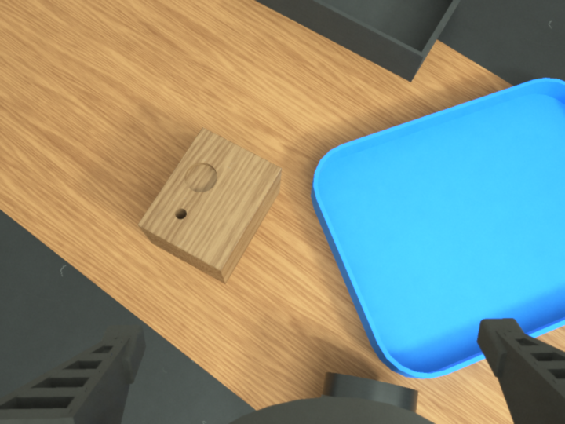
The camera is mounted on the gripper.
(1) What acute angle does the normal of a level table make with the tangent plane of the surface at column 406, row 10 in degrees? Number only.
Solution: 90
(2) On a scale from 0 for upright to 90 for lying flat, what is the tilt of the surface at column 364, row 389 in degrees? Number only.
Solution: 73
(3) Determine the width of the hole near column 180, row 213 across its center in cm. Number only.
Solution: 0.8
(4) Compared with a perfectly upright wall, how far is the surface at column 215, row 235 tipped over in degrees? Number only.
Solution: 90
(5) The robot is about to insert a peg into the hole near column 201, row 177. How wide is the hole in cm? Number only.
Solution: 2.4
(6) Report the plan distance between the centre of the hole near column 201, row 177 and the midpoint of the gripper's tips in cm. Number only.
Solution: 14.3
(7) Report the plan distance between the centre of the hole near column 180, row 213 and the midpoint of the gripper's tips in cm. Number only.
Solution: 12.5
